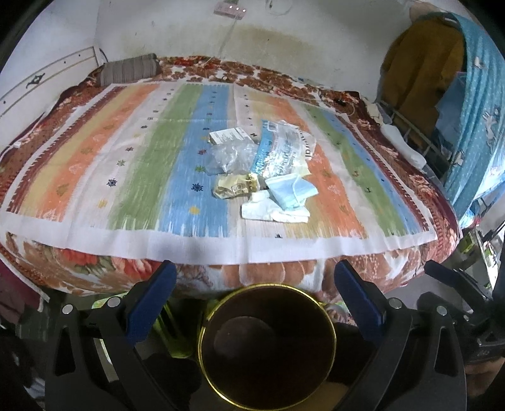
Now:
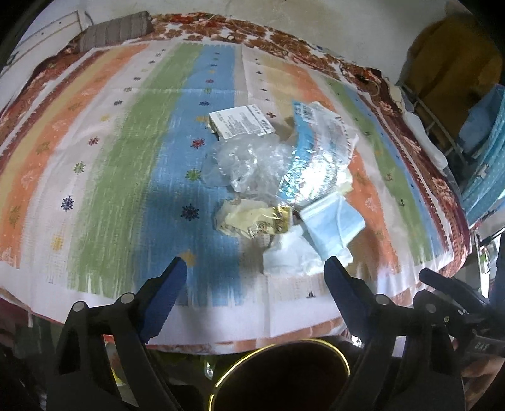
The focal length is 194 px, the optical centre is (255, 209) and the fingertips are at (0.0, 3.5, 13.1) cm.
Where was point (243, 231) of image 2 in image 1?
[229, 189]
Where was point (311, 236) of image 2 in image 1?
[273, 194]
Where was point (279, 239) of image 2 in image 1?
[252, 196]
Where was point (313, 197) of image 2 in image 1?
[274, 173]
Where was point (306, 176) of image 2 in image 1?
[268, 160]
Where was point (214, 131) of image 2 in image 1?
[212, 143]
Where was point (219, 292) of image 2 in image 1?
[213, 228]
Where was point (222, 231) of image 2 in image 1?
[217, 194]
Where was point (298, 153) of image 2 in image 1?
[261, 146]
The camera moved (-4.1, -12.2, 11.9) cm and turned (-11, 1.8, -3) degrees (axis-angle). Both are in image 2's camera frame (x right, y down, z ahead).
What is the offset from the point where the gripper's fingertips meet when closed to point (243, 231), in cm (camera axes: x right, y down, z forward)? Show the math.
Match in image 1: (229, 189)
Lens distortion: small
With the camera's turn undone = (229, 189) rotated by (11, -1.8, 3) degrees = (224, 148)
Disparity in y = 148 − 231 = -83 px
Pixels from centre = 148 − 209 = -61 px
Depth = (focal length × move down − pixels from centre × move ahead) / disparity = (194 × (-12.2) − (-61) × 11.9) / (-83) = (-2366.8 − (-725.9)) / (-83) = -1640.9 / (-83) = 19.8 cm
Right of the camera = (x − centre x) × depth / focal length = (243 − 255) × 19.8 / 194 = -1.2 cm
Down from the camera = (y − centre y) × depth / focal length = (231 − 209) × 19.8 / 194 = 2.2 cm
Offset = (right, down, depth) − fingertips = (-1.2, 2.2, 19.8) − (0.0, 3.5, 13.1) = (-1.2, -1.3, 6.7) cm
Between the fingers? no
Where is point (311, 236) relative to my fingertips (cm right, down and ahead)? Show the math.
Match in image 1: (273, 194)
Lens distortion: small
With the camera's turn undone = (273, 194) rotated by (11, -1.8, 3) degrees = (269, 156)
Disparity in y = 156 − 236 = -80 px
Pixels from centre = 156 − 209 = -53 px
Depth = (focal length × move down − pixels from centre × move ahead) / disparity = (194 × (-12.2) − (-53) × 11.9) / (-80) = (-2366.8 − (-630.7)) / (-80) = -1736.1 / (-80) = 21.7 cm
Right of the camera ≈ 6.5 cm
Down from the camera ≈ 3.2 cm
Offset = (right, down, depth) − fingertips = (6.5, 3.2, 21.7) − (0.0, 3.5, 13.1) = (6.5, -0.3, 8.6) cm
Between the fingers? no
